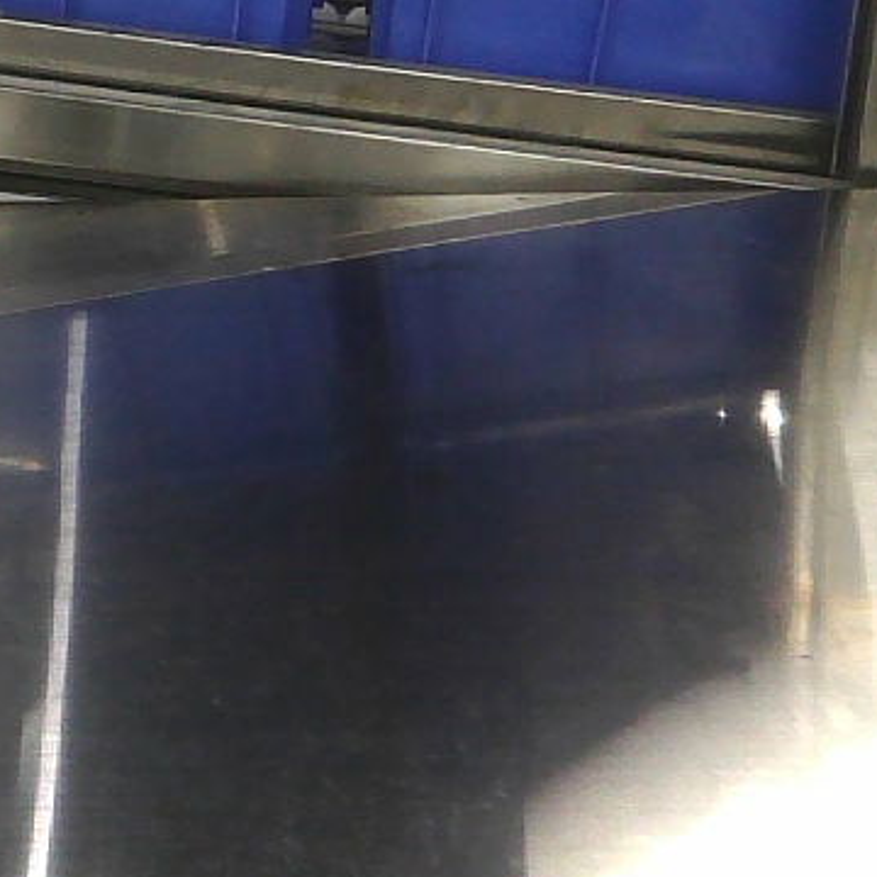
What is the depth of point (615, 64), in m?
0.710
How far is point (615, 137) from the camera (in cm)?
69.1
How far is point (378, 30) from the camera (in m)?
0.725
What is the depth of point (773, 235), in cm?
74.9
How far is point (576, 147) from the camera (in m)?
0.695
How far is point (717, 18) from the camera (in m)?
0.700
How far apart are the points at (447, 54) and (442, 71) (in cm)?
1.5
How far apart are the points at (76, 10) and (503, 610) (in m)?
0.518
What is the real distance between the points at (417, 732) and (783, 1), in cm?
56.5
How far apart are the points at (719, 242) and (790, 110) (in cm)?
8.8
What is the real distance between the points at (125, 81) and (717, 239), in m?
0.372
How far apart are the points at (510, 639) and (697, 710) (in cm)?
4.9
